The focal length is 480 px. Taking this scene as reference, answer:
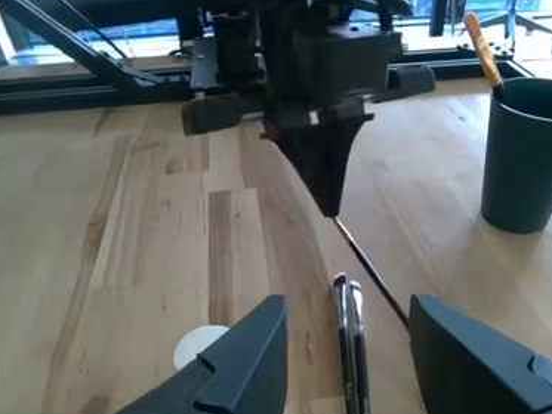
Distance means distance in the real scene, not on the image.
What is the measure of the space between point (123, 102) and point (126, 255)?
1.001ft

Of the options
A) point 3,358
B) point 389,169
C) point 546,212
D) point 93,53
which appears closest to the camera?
point 3,358

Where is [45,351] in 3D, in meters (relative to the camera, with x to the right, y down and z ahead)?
(-0.148, 0.093, 0.315)

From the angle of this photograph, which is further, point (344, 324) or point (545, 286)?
point (545, 286)

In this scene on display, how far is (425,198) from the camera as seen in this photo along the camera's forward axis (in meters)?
0.43

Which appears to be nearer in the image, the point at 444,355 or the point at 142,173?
the point at 444,355

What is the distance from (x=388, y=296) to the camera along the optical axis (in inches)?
13.16

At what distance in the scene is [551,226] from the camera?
0.39 meters

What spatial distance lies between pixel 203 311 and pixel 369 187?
20.2 centimetres

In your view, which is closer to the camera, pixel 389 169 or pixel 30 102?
pixel 389 169

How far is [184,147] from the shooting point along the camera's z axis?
0.53 m

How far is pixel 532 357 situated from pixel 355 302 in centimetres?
26.3

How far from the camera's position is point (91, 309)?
13.50 inches

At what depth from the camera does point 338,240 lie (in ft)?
1.28

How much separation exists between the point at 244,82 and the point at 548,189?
39.8 centimetres

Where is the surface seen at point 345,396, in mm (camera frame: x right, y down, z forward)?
(41, 111, 272)

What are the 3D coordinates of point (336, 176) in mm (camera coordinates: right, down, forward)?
(45, -22, 352)

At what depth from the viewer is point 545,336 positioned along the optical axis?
0.30 m

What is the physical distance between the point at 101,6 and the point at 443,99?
1.960 feet

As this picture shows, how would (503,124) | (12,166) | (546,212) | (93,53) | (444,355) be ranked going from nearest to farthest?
1. (444,355)
2. (503,124)
3. (546,212)
4. (12,166)
5. (93,53)

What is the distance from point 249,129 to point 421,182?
0.21m

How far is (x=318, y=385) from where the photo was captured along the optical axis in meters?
0.28

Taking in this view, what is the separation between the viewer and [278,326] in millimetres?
86
